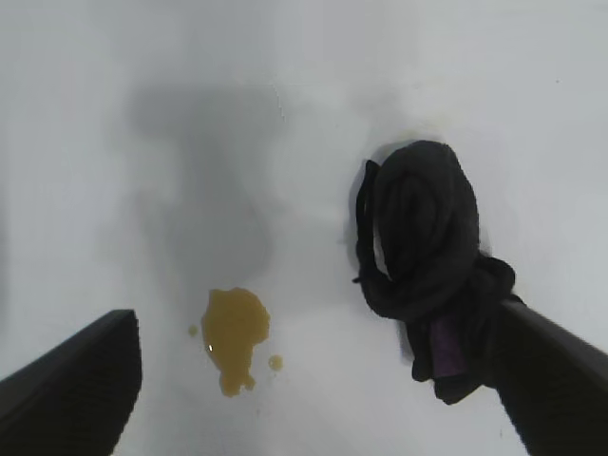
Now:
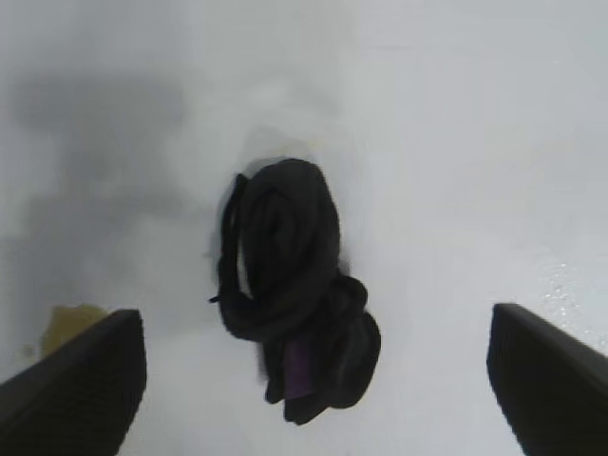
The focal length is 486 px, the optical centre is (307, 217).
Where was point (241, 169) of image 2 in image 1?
[370, 156]
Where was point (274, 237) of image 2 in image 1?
[412, 220]
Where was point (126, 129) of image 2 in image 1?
[261, 128]
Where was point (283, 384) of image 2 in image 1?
[432, 363]
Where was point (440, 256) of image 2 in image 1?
[592, 230]
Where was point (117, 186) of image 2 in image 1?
[257, 182]
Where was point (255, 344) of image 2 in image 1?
[396, 322]
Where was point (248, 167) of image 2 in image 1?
[377, 153]
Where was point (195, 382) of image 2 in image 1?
[340, 361]
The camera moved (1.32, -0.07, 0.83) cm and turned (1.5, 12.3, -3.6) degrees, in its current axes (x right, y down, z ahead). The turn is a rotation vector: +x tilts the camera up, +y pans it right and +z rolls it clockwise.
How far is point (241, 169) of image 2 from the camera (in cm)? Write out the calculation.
Same point in image 1: (370, 156)
Lens distortion: small
With the camera's turn undone = (370, 156) rotated by (-1.5, -12.3, 3.6) degrees = (269, 170)
Disparity in x = 269 − 241 = 28 px
Pixels from centre = 269 − 307 = -38 px
Depth = (focal length × move right − pixels from centre × move ahead) ÷ disparity = (486 × 1.32 − (-38) × 0.83) ÷ 28 = (641.52 − (-31.54)) ÷ 28 = 673.06 ÷ 28 = 24.0 cm
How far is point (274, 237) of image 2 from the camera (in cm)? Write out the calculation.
Same point in image 1: (412, 220)
Lens distortion: small
With the camera's turn undone = (412, 220) rotated by (-1.5, -12.3, 3.6) degrees = (305, 236)
Disparity in x = 305 − 274 = 31 px
Pixels from centre = 305 − 307 = -2 px
Depth = (focal length × move right − pixels from centre × move ahead) ÷ disparity = (486 × 1.32 − (-2) × 0.83) ÷ 31 = (641.52 − (-1.66)) ÷ 31 = 643.18 ÷ 31 = 20.7 cm
